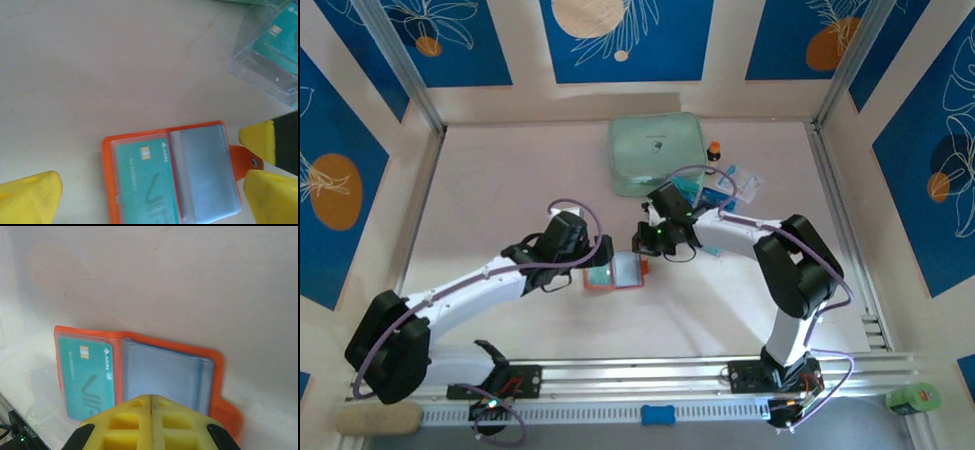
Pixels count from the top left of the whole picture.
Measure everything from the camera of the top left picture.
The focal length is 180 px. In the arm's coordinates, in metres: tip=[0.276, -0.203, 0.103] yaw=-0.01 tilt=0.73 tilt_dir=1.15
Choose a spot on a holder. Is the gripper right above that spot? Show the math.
Holder: at (172, 172)
Spot straight below the gripper: (127, 169)
Offset right in the image ≈ 0.044 m
Offset up in the image ≈ -0.006 m
Image right, in the arm's axes = (cos(yaw), sin(yaw)) = (cos(-0.01), sin(-0.01)) = (1.000, -0.010)
Image up, in the arm's axes = (-sin(yaw), cos(yaw)) = (0.010, 1.000)
Move = offset right × image right + offset up × image up = 0.044 × (1.000, -0.010) + (-0.006) × (0.010, 1.000) = (0.044, -0.006) m
Goal = tip + move = (0.276, -0.203) + (0.044, -0.006) = (0.320, -0.209) m
Distance to move = √(0.044² + (-0.006)²) = 0.044 m
Lined up (within 0.02 m)? 0.044 ≥ 0.02, so no
